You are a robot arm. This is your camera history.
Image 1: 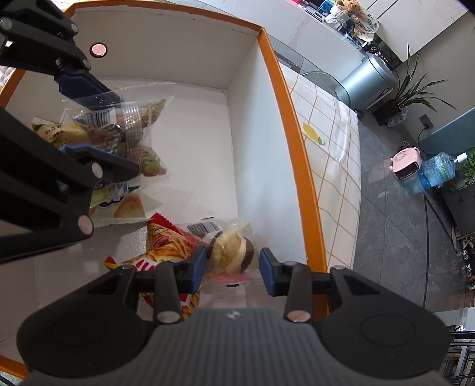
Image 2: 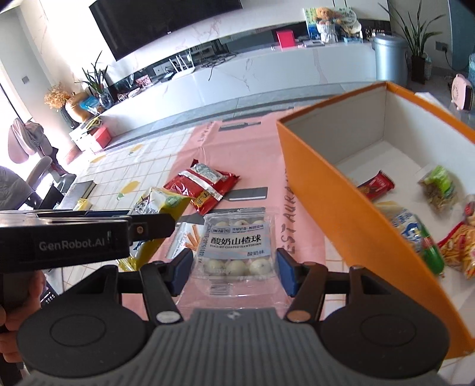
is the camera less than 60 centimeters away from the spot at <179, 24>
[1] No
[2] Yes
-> 1
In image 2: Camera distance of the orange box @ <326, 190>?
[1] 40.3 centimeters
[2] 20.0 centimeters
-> 2
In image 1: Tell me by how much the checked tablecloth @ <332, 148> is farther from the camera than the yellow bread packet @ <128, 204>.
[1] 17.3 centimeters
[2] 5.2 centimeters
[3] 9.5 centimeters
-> 1
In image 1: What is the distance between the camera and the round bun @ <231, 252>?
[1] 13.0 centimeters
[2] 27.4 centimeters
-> 1
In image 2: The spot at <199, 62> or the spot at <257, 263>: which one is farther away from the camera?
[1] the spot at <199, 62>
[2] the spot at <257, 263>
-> 1
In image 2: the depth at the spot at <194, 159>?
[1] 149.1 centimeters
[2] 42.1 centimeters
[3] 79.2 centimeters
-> 2
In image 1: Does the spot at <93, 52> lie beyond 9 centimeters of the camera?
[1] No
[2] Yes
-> 2
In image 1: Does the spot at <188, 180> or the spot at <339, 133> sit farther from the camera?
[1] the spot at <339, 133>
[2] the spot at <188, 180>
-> 1
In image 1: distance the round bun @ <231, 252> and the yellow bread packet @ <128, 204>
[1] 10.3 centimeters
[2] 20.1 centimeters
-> 1
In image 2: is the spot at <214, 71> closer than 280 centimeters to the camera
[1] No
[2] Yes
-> 2
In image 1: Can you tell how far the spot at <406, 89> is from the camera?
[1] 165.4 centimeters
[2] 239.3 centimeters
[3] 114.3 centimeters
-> 3
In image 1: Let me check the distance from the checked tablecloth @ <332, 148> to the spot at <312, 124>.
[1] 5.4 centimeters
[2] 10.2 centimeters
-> 1
